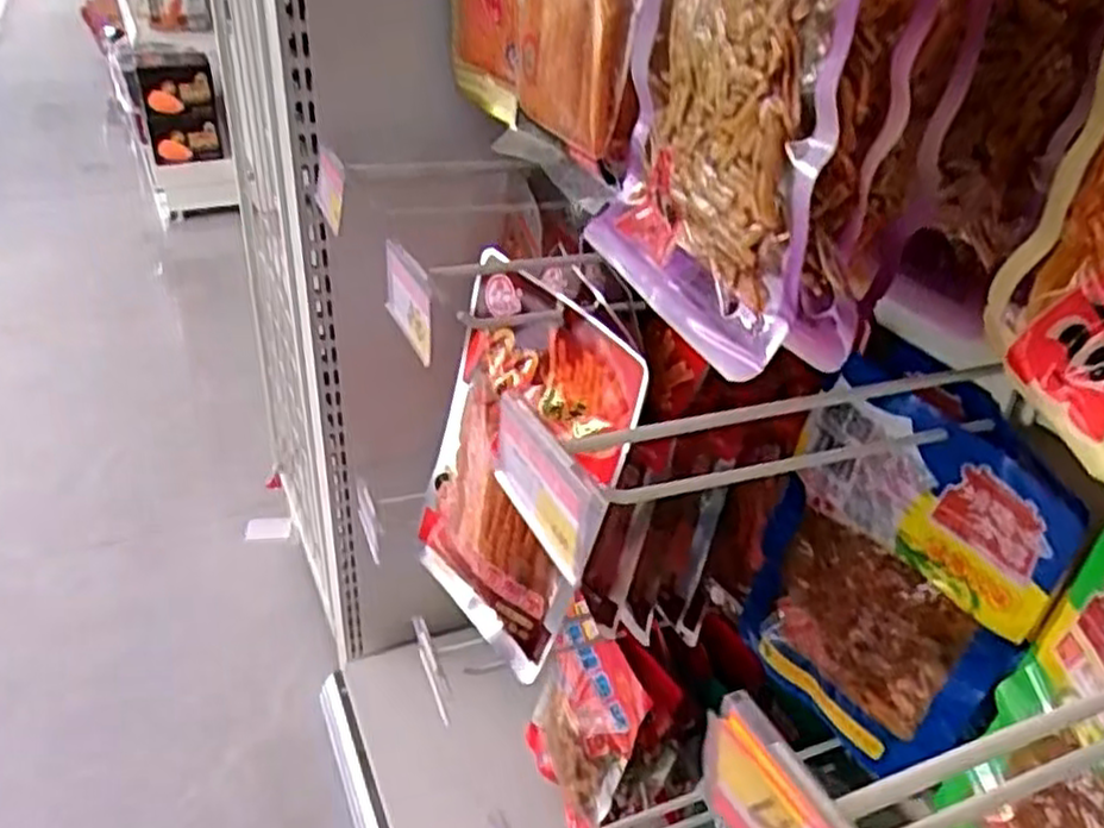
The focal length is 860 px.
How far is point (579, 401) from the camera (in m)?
0.578
